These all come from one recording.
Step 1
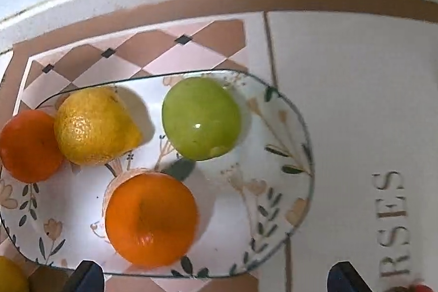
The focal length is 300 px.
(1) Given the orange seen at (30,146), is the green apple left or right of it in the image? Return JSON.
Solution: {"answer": "right"}
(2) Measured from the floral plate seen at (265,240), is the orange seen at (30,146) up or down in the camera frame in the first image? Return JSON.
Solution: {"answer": "up"}
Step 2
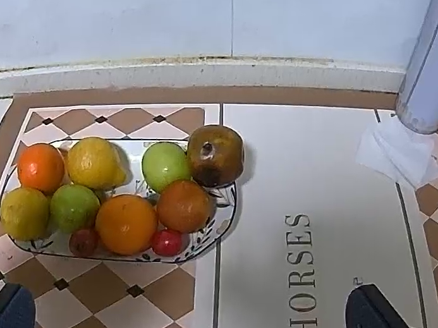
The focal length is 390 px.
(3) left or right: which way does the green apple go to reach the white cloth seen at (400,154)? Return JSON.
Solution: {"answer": "right"}
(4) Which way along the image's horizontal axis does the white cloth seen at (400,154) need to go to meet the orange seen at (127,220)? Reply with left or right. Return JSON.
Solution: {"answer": "left"}
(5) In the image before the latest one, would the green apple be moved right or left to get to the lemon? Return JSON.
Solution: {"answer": "left"}
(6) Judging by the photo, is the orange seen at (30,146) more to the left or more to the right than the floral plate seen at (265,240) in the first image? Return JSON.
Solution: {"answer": "left"}
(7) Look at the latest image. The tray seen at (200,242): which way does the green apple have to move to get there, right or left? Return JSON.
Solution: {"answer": "right"}
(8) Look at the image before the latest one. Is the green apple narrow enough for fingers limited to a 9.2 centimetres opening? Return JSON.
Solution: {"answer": true}
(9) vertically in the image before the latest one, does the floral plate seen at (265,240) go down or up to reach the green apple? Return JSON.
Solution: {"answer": "up"}
